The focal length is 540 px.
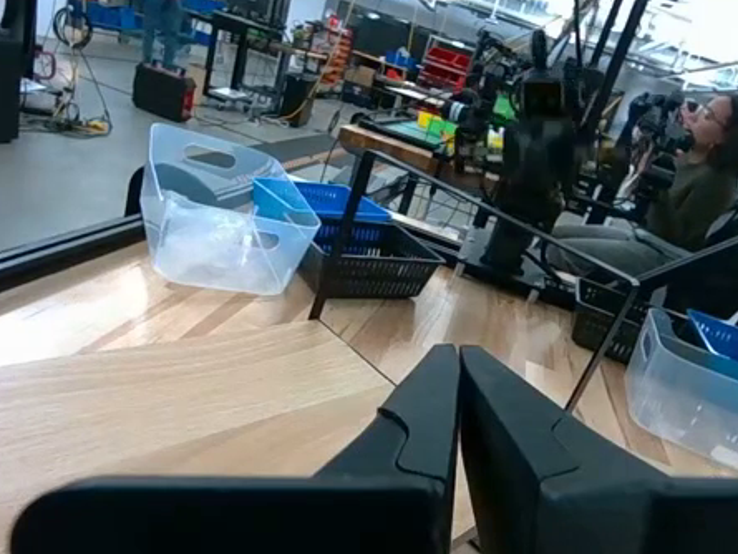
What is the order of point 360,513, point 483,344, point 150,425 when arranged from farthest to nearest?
1. point 483,344
2. point 150,425
3. point 360,513

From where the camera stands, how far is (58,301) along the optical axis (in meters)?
0.432

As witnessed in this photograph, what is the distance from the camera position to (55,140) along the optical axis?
3708 mm

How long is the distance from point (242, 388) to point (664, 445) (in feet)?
1.258

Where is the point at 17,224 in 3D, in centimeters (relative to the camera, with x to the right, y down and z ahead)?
(-156.4, -23.4, 252.9)

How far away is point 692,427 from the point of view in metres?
0.471

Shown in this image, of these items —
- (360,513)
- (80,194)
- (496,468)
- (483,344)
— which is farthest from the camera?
(80,194)

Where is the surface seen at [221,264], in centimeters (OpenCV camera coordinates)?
(-13.4, -1.1, 50.5)

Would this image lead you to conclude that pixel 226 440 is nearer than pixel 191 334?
Yes

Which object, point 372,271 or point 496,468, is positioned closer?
point 496,468

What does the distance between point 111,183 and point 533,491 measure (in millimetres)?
3607

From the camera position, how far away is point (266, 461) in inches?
10.98

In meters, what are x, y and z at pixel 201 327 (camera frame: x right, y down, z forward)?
(-0.135, 0.041, 0.451)

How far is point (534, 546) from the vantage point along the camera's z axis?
2.39 inches

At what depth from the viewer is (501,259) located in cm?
74.5

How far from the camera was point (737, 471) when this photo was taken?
0.461 metres

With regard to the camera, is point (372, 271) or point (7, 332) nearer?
point (7, 332)

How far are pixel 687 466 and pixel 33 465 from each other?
479 mm

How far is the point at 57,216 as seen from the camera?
2706 millimetres

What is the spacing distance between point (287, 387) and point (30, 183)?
3.188 meters

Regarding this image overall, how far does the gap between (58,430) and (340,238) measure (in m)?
0.253

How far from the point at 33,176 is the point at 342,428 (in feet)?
10.996

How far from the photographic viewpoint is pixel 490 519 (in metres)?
0.078
